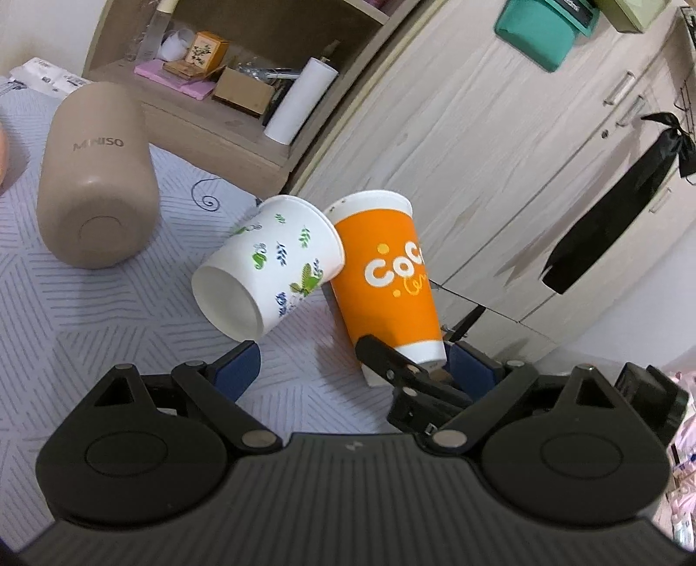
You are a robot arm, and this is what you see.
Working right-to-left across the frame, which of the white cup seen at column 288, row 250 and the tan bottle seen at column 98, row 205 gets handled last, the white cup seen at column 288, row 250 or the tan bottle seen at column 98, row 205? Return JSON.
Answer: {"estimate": "the tan bottle"}
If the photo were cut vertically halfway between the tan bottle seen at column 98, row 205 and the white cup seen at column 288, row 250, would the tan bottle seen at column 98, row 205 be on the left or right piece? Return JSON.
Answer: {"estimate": "left"}
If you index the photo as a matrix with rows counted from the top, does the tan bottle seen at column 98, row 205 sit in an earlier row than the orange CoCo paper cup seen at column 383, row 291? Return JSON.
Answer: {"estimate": "yes"}
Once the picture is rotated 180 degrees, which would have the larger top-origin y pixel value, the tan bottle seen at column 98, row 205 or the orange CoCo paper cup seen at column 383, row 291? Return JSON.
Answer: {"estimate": "the tan bottle"}
